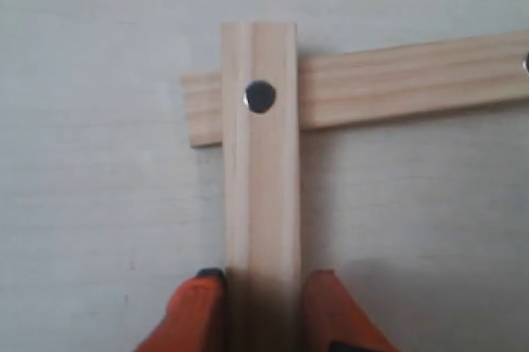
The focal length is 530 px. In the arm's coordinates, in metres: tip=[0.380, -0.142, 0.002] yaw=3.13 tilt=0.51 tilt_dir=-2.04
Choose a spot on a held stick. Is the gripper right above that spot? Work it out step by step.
Held stick: at (261, 245)
Spot straight below the gripper: (261, 303)
Gap right in the image ≈ -0.004 m
Gap up in the image ≈ 0.014 m
Image right, in the arm's axes = (cos(yaw), sin(yaw)) = (cos(3.13), sin(3.13)) = (-1.000, 0.012)
Image up, in the arm's axes = (-sin(yaw), cos(yaw)) = (-0.012, -1.000)
Move = gap right × image right + gap up × image up = -0.004 × (-1.000, 0.012) + 0.014 × (-0.012, -1.000) = (0.004, -0.014) m
Target = tip + move = (0.380, -0.142) + (0.004, -0.014) = (0.384, -0.156) m
Distance to move = √(0.004² + (-0.014)²) = 0.015 m
Lined up (within 0.02 m)? 0.015 < 0.02, so yes
